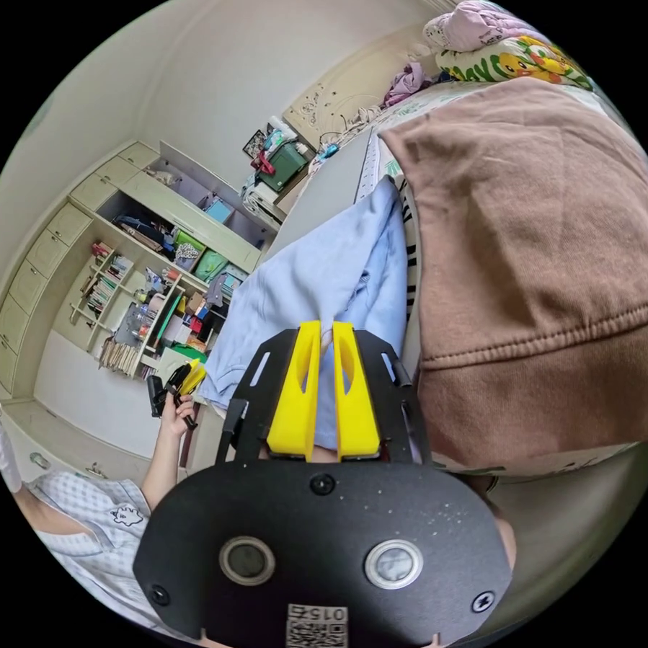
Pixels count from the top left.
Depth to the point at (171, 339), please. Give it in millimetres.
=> 2819 millimetres.
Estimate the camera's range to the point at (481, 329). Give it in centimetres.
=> 13.0 centimetres.
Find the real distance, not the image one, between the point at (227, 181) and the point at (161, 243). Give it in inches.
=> 67.3 inches.
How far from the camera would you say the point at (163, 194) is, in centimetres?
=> 257.0 centimetres.
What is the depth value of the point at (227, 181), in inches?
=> 121.1 inches.
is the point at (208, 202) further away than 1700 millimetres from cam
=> Yes.
